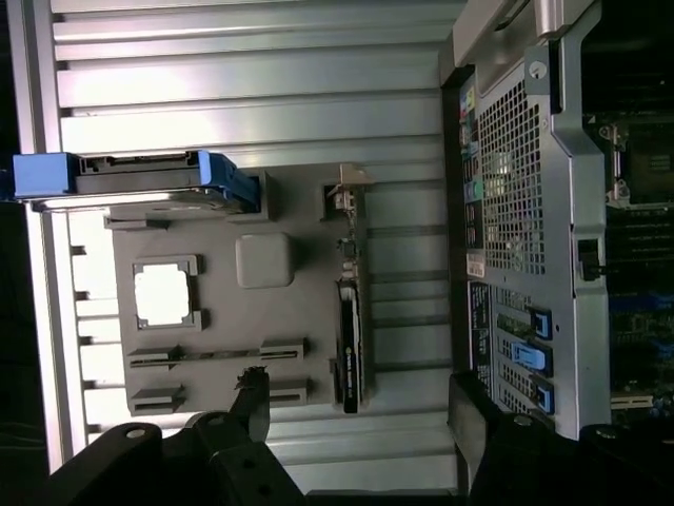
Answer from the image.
- Estimate the camera's range to pixel (x=478, y=255).
A: 20 centimeters B: 32 centimeters C: 13 centimeters
- B
- Estimate the camera's range to pixel (x=137, y=368).
A: 33 centimeters B: 68 centimeters
- A
- In this picture, how far from the camera is pixel (x=211, y=62)?
A: 9 centimeters B: 18 centimeters C: 4 centimeters D: 36 centimeters
- D
- Please compare pixel (x=347, y=297) and pixel (x=223, y=359) and say which is nearer to the camera.
A: pixel (x=223, y=359) B: pixel (x=347, y=297)
- B
- Estimate the camera's range to pixel (x=241, y=302).
A: 36 centimeters B: 13 centimeters C: 60 centimeters D: 21 centimeters
- A
- Find the depth of pixel (x=382, y=411).
A: 73 centimeters B: 37 centimeters C: 144 centimeters
- B
